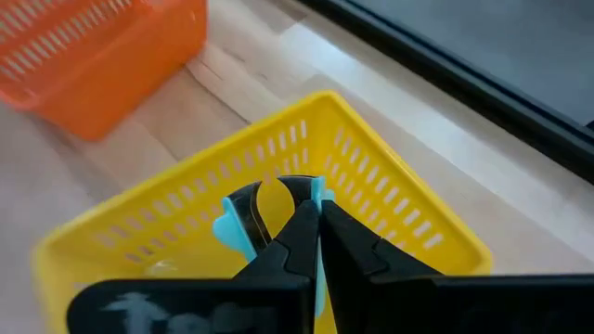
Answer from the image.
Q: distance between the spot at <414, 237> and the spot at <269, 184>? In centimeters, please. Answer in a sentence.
The spot at <414, 237> and the spot at <269, 184> sit about 8.8cm from each other.
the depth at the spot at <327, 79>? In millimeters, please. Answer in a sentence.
The spot at <327, 79> sits 243mm from the camera.
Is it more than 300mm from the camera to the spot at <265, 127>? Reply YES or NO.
NO
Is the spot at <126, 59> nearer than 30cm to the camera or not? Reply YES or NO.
YES
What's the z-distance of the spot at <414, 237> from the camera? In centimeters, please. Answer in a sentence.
The spot at <414, 237> lies at roughly 14.9cm from the camera.
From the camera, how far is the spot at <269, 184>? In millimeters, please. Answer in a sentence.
The spot at <269, 184> sits 188mm from the camera.
